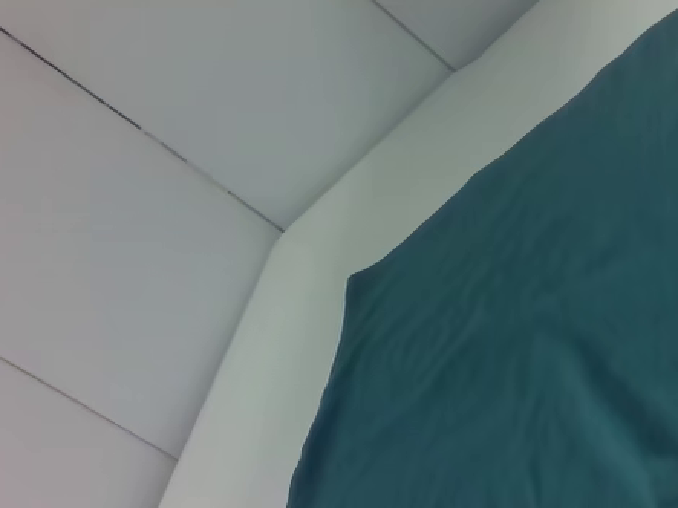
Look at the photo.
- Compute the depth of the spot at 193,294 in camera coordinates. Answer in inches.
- 48.5 inches or so.
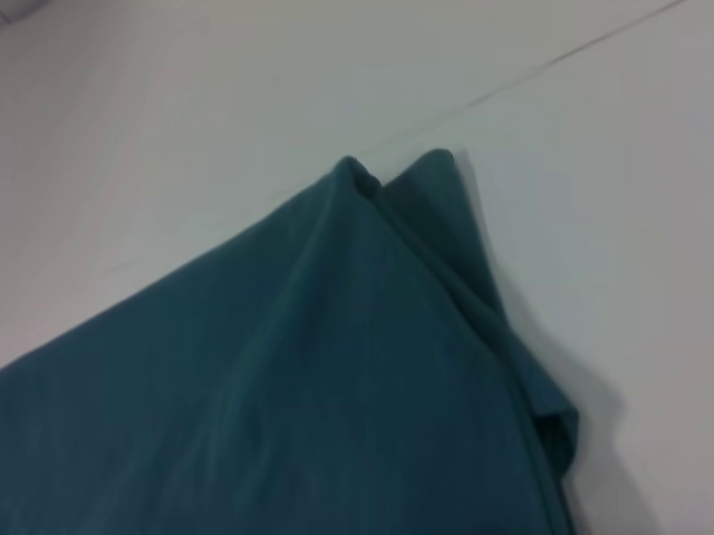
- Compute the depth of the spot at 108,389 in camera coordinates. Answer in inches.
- 14.0 inches or so.
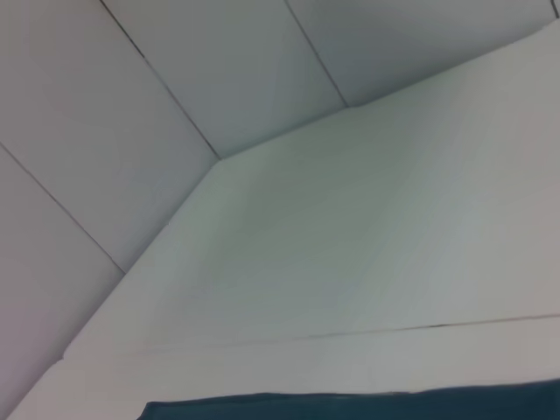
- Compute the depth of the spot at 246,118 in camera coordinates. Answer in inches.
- 46.7 inches or so.
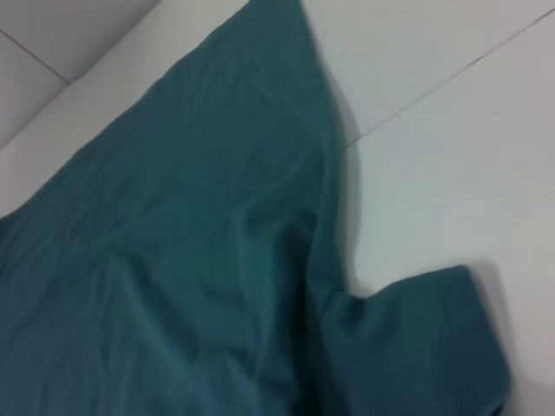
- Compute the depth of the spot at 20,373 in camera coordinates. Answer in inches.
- 19.0 inches or so.
